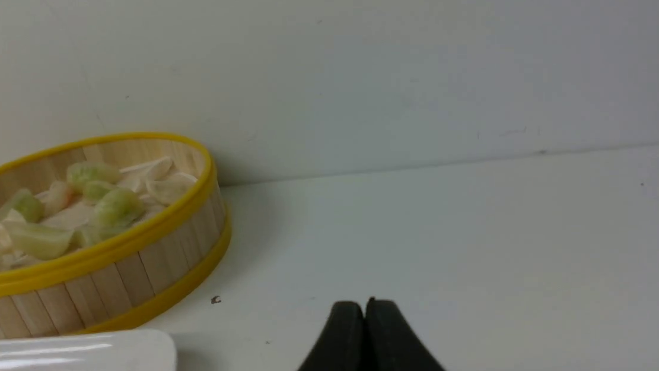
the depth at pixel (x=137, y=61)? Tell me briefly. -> The z-distance from the camera to pixel (x=137, y=61) is 579 mm.
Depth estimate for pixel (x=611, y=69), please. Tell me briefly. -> Pixel (x=611, y=69) appears at a camera distance of 553 mm.
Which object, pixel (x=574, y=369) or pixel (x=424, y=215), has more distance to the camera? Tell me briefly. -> Between pixel (x=574, y=369) and pixel (x=424, y=215), the greater distance from the camera belongs to pixel (x=424, y=215).
